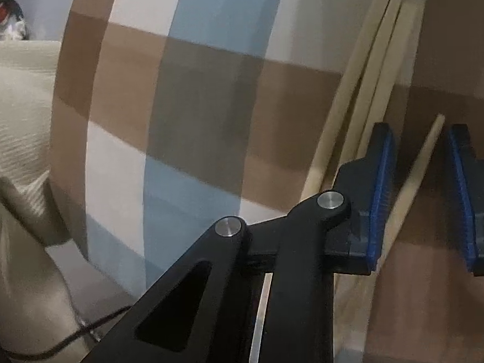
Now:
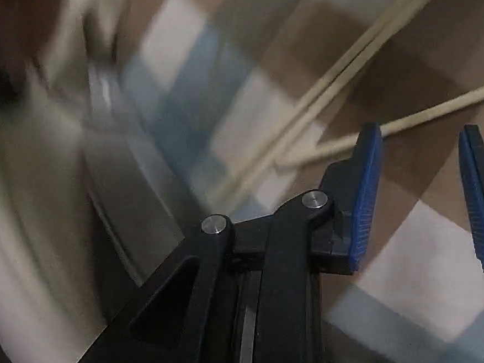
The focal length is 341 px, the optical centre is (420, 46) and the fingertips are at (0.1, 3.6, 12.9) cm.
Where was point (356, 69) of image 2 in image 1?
[360, 128]
